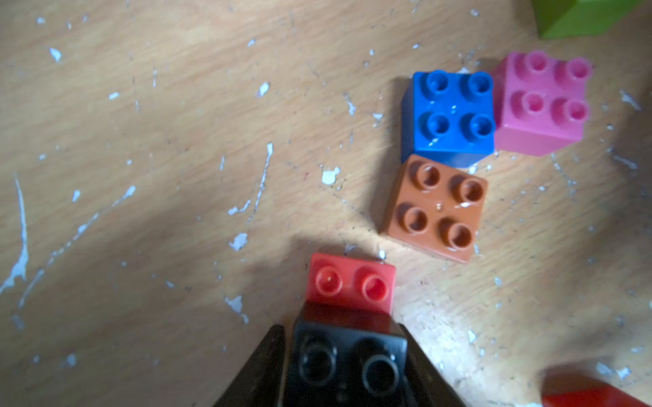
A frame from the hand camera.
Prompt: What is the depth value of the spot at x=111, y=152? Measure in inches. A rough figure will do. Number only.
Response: 4

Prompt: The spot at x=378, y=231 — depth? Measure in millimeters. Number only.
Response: 102

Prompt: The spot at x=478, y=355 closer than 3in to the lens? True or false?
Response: false

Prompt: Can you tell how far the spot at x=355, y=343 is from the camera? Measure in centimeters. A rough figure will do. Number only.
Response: 7

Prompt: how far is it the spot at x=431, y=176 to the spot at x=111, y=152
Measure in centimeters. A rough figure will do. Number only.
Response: 14

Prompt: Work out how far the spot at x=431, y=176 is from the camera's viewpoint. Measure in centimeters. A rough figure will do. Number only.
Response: 9

